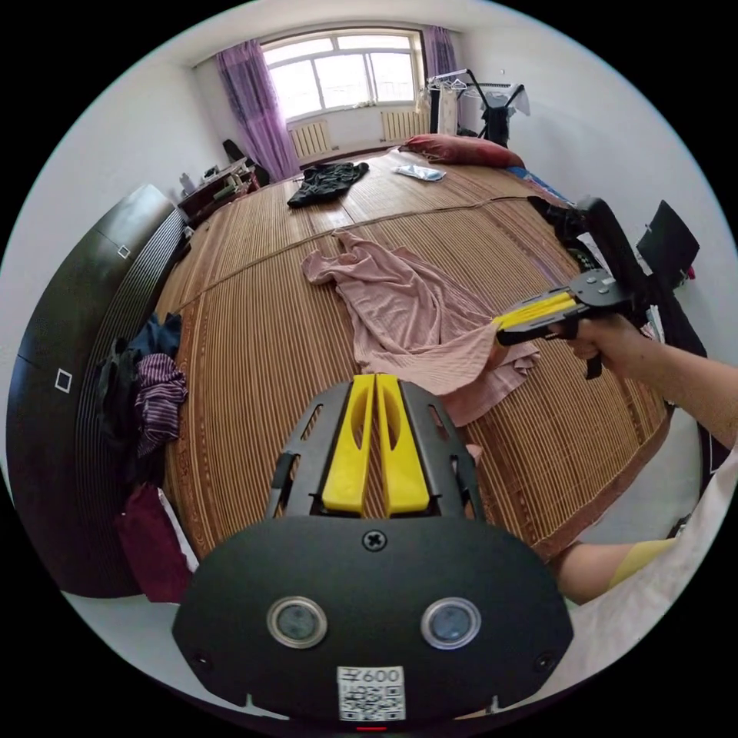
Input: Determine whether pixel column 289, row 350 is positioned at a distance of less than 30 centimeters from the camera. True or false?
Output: False.
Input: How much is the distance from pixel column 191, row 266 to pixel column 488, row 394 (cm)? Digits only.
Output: 157.5
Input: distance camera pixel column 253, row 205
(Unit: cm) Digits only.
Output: 107.7
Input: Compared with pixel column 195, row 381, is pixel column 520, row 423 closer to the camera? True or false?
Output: True.
